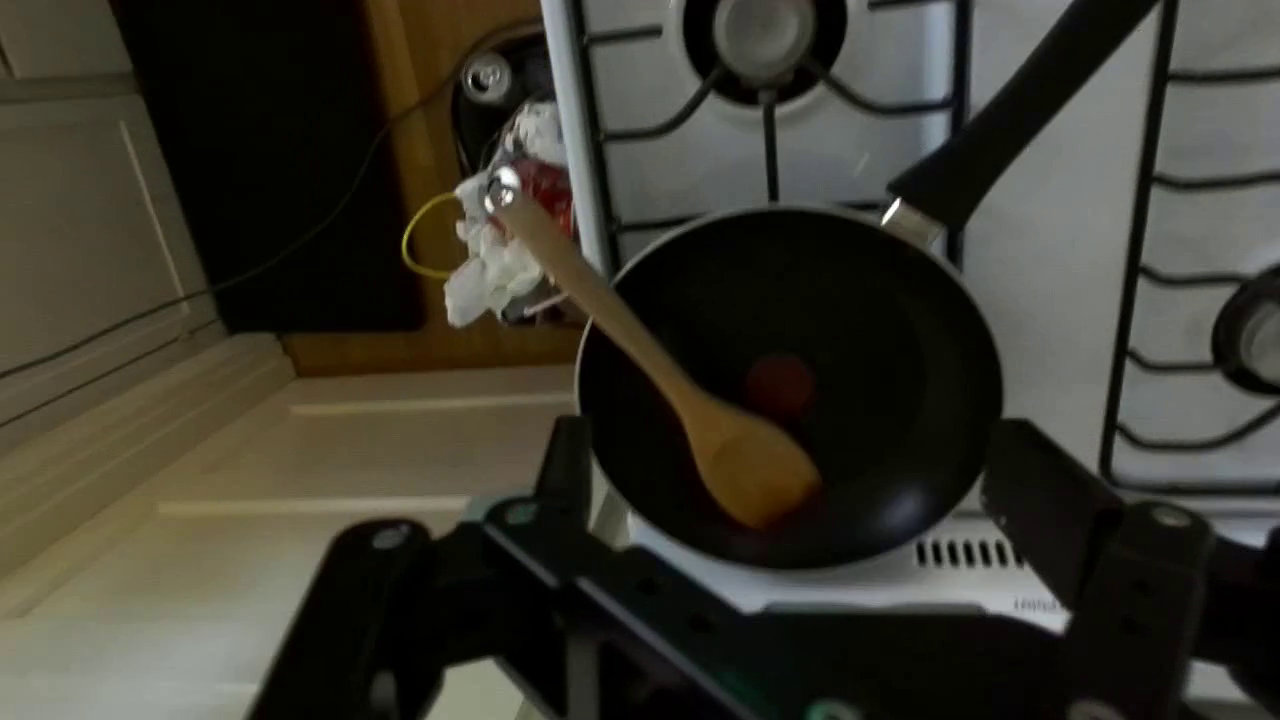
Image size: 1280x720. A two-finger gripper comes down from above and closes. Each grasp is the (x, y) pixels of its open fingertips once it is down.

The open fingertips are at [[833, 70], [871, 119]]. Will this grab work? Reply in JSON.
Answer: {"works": false, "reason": "too_narrow"}

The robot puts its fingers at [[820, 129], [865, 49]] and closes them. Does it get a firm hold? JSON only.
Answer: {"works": true}

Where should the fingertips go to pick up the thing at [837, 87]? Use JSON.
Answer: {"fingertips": [[837, 117], [863, 74]]}

